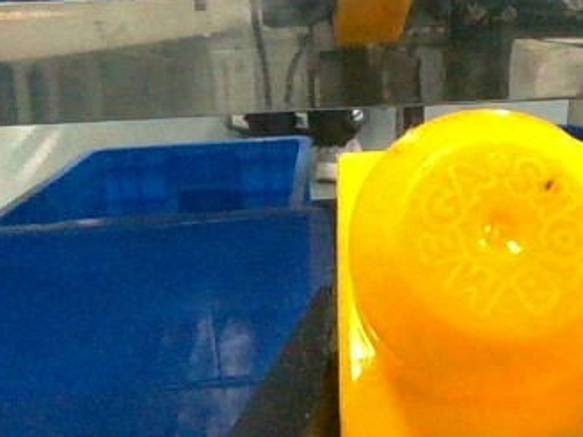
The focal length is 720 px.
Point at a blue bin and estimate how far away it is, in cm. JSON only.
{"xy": [253, 173], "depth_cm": 108.7}
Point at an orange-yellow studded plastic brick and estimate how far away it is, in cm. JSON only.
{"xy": [489, 267], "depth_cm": 6.4}
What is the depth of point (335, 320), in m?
0.082
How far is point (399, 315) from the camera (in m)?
0.066
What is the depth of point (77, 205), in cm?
100.6
